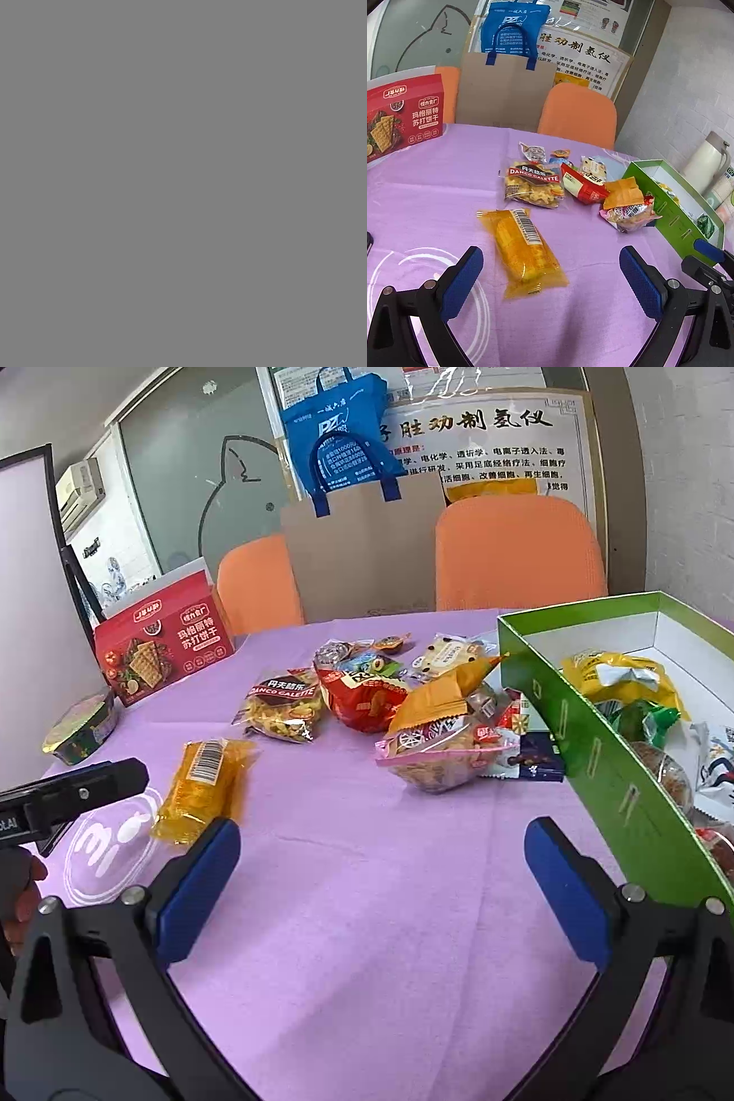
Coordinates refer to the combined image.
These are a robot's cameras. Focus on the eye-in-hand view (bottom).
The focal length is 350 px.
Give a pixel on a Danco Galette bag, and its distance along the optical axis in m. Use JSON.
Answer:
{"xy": [283, 706], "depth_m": 0.308}

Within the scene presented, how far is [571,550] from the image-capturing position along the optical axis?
1.741ft

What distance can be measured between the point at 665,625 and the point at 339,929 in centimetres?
40.2

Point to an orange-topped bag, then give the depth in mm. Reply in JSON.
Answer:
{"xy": [441, 741], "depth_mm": 205}

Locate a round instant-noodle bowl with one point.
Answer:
(81,729)

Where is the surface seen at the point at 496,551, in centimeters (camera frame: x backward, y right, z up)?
(-58.8, 25.4, 36.2)

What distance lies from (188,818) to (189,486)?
1.44 m

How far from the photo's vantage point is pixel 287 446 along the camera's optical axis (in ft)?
2.36

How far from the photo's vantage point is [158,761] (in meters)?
0.34

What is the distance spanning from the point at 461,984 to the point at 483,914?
40mm

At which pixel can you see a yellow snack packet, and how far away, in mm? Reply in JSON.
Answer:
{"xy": [204, 789], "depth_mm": 238}

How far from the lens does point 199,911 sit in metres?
0.08

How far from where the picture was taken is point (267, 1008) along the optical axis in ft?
0.45

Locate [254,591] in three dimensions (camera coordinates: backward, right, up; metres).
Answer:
(-0.938, -0.339, 0.418)

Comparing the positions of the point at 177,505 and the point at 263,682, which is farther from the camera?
the point at 177,505

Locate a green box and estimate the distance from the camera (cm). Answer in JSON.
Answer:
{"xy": [623, 785], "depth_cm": 13.6}

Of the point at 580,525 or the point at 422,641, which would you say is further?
the point at 580,525

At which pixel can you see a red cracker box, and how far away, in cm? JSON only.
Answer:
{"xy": [162, 652], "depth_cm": 48.3}

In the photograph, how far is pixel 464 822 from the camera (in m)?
0.20

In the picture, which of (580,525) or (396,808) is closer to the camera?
(396,808)

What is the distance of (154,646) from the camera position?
0.47 metres

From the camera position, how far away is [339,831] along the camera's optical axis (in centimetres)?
22.2

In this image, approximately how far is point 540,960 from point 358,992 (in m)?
0.09
